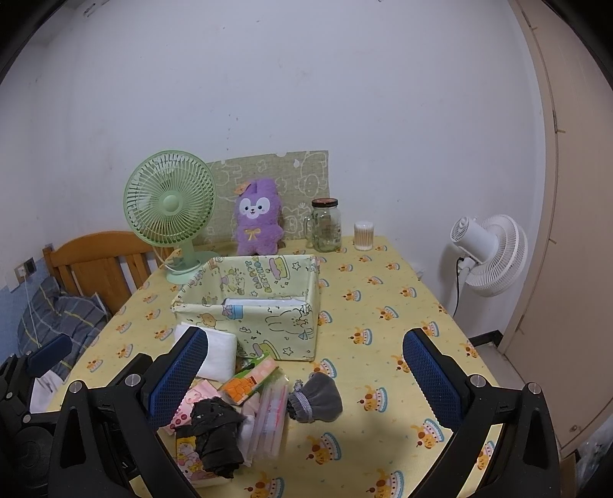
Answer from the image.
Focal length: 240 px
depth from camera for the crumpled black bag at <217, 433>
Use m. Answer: 0.168 m
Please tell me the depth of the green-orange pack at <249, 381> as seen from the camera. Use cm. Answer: 23.5 cm
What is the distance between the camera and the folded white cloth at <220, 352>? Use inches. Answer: 10.7 in
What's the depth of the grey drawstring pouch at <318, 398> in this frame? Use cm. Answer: 22.2 cm
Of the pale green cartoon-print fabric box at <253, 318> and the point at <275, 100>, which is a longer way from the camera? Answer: The point at <275, 100>
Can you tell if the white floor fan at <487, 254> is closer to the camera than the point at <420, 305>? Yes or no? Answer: No
